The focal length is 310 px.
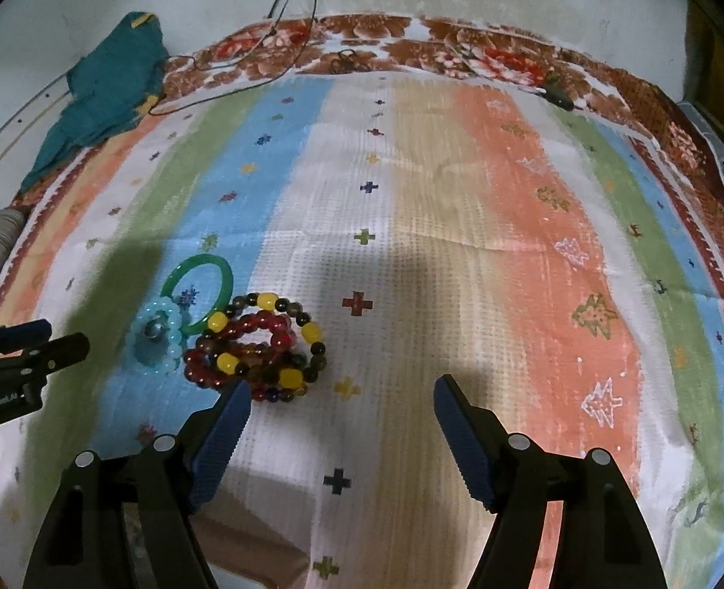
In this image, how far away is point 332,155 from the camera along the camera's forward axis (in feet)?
0.999

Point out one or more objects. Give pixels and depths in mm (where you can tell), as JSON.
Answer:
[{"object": "striped cloth", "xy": [497, 229], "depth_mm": 239}, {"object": "bangle", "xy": [198, 291]}]

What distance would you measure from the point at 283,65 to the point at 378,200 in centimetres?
51.2

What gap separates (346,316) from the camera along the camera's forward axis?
203 mm

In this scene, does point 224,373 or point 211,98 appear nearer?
point 224,373

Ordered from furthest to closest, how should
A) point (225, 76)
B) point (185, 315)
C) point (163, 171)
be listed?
1. point (225, 76)
2. point (163, 171)
3. point (185, 315)

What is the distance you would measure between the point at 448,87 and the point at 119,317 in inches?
22.10

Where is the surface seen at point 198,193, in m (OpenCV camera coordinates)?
(-0.179, -0.114, 0.292)

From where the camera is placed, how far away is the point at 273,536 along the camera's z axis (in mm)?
134

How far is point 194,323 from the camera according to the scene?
21.0 cm

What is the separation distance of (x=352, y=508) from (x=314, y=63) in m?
0.704

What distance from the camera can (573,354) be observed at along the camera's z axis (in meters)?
0.182

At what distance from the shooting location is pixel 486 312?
20.0 centimetres

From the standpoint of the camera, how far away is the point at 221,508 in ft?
0.463

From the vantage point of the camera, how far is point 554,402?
0.546 feet

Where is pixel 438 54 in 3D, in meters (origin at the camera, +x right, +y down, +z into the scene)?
(0.169, -0.508, 0.486)

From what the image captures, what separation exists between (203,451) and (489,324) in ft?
0.602
